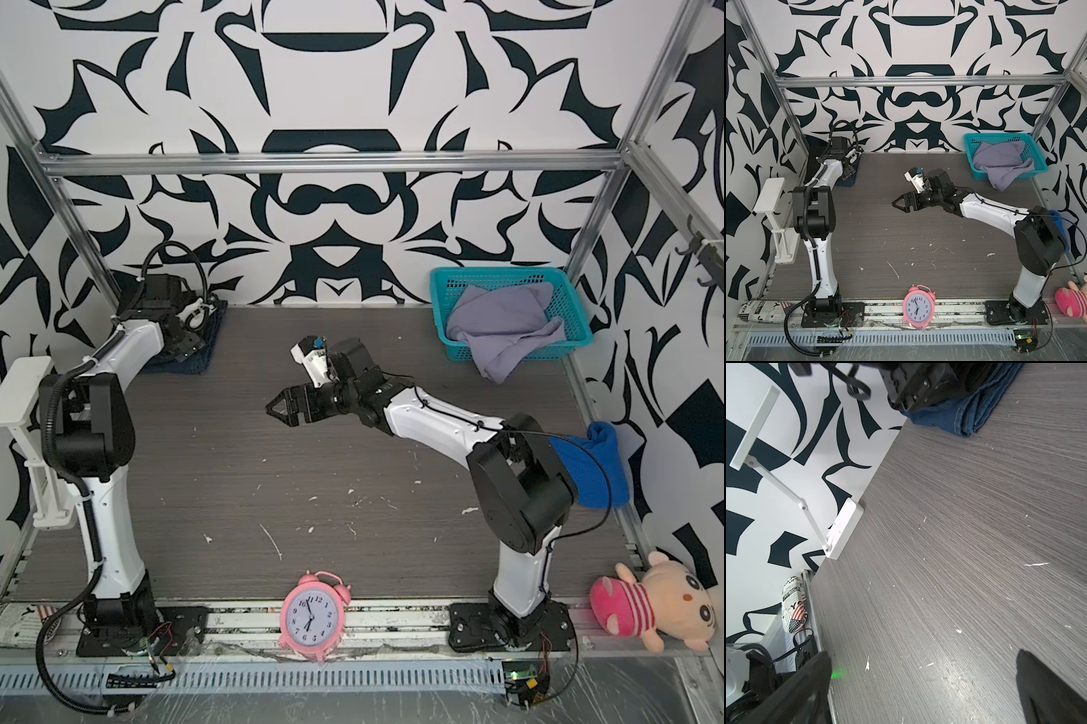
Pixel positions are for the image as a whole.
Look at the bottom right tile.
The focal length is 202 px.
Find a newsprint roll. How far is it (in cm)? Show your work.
Position in the image: (793, 605)
Edges: (790, 577), (796, 633)
Apparent size = sqrt((796 - 790)^2 + (633 - 577)^2) = 56 px
Real size: about 15.1 cm
Depth = focal length * real size / apparent size = 202 * 15.1 / 56 = 54.5 cm
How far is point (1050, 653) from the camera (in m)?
0.190
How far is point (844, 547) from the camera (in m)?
0.513
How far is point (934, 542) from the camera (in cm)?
32.6
